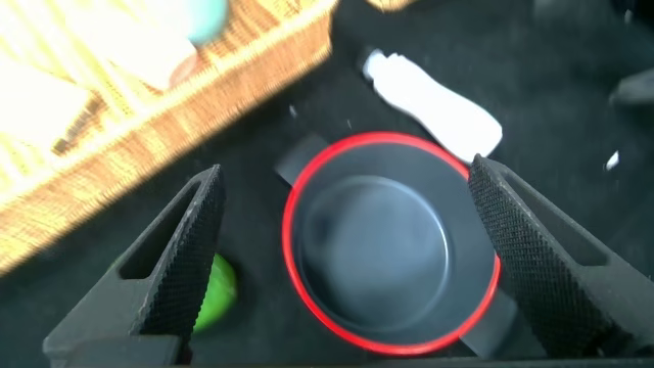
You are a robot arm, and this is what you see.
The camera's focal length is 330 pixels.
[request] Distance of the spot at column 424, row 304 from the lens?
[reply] about 26.8cm
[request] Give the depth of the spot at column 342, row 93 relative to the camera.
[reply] about 33.8cm
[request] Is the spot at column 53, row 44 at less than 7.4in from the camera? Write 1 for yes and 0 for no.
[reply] 0
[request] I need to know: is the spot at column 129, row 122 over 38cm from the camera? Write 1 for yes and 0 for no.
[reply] 0
